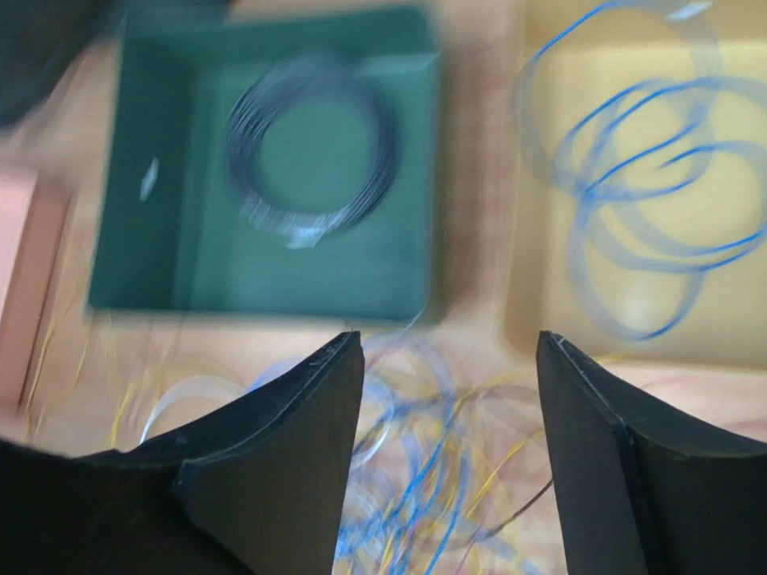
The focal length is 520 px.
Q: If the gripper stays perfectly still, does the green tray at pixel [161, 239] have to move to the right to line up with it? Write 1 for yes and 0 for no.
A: 1
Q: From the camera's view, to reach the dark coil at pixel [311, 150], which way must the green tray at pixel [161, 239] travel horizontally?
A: right
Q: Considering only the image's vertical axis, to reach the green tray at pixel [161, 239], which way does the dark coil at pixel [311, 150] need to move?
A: down
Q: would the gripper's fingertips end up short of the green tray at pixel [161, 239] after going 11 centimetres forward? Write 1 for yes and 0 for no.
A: 1
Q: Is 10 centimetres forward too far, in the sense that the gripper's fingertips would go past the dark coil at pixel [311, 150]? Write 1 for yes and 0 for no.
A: 0
